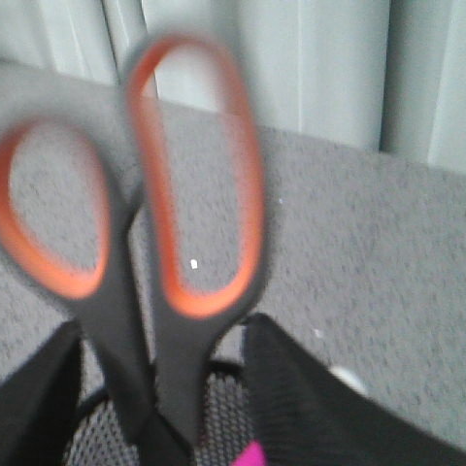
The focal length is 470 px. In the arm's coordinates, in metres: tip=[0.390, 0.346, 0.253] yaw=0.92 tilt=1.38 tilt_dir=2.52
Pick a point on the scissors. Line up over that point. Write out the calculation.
Scissors: at (159, 417)
Going straight down, the gripper lands at: (197, 460)
Error right in the picture ≈ -0.009 m
Error up in the picture ≈ 0.008 m
Picture right, in the arm's axes = (cos(yaw), sin(yaw)) = (cos(0.92), sin(0.92)) = (0.606, 0.796)
Picture up, in the arm's axes = (-sin(yaw), cos(yaw)) = (-0.796, 0.606)
Move = error right × picture right + error up × picture up = -0.009 × (0.606, 0.796) + 0.008 × (-0.796, 0.606) = (-0.012, -0.002) m
Target = tip + move = (0.390, 0.346) + (-0.012, -0.002) = (0.378, 0.344) m
Distance to move = √((-0.012)² + (-0.002)²) = 0.012 m
Already lined up (within 0.02 m)? 0.012 < 0.02, so yes
